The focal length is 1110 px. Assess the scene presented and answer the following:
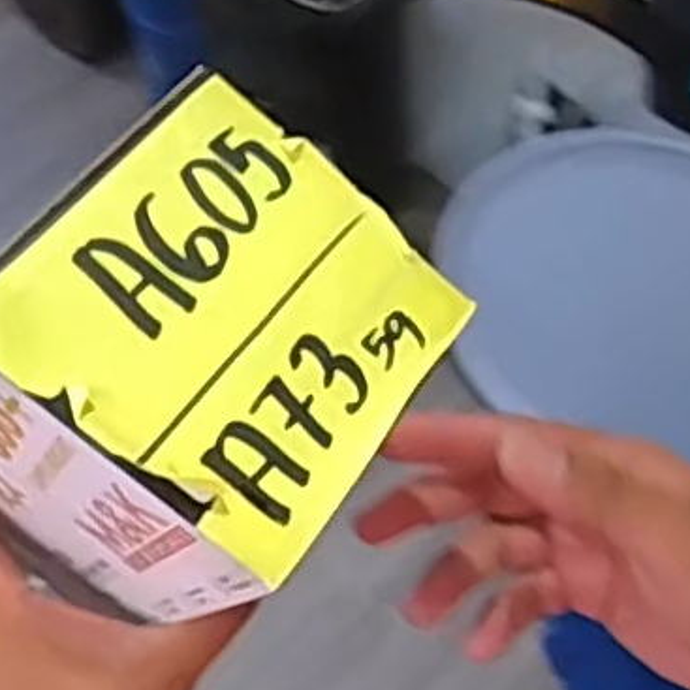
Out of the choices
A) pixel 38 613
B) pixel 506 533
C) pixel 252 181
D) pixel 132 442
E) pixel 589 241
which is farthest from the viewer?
pixel 589 241

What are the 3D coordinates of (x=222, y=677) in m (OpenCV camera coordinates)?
(-0.149, 0.413, 1.398)

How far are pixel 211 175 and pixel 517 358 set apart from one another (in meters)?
1.352

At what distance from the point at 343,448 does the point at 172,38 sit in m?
1.634

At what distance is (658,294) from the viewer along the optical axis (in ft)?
4.734

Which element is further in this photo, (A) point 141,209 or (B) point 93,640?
(B) point 93,640

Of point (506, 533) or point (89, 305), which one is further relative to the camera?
point (506, 533)

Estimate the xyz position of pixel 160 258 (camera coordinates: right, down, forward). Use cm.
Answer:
(-4.3, -2.0, 26.7)

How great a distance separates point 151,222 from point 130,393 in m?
0.043

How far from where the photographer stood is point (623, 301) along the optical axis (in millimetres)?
1483

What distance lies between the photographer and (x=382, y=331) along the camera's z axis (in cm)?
28.3

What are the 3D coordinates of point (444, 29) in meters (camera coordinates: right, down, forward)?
(0.152, -0.478, 1.669)

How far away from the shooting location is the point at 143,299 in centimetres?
26.3

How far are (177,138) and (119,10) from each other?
1.648 m

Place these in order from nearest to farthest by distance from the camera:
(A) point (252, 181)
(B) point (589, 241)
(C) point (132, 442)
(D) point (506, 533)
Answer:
(C) point (132, 442) → (A) point (252, 181) → (D) point (506, 533) → (B) point (589, 241)

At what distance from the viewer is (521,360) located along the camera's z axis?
1595mm

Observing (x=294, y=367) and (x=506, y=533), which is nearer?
(x=294, y=367)

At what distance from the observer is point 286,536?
10.12 inches

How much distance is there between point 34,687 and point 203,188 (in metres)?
0.159

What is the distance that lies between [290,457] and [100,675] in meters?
0.117

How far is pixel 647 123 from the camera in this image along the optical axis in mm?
1367

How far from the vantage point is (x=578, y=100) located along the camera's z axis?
1532mm

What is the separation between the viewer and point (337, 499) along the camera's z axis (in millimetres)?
263
